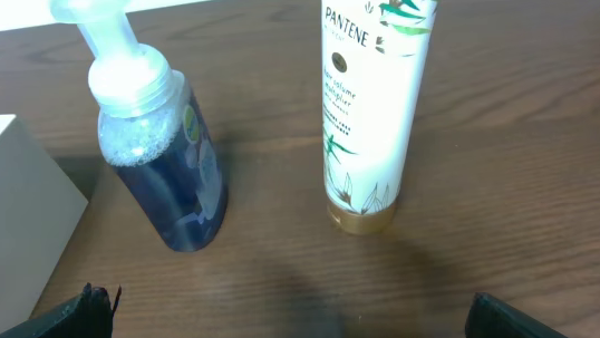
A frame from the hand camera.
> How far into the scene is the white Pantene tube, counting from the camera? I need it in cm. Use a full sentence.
Measured from the camera, the white Pantene tube is 13.7 centimetres away.
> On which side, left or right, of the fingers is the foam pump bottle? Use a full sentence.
To line up with the foam pump bottle, the gripper must shift left.
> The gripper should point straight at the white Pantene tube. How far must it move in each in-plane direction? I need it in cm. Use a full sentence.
Lining up the fingers on the white Pantene tube means moving them 3.4 centimetres right and 7.2 centimetres up.
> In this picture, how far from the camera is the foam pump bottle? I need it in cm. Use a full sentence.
From the look of it, the foam pump bottle is 18.9 centimetres from the camera.
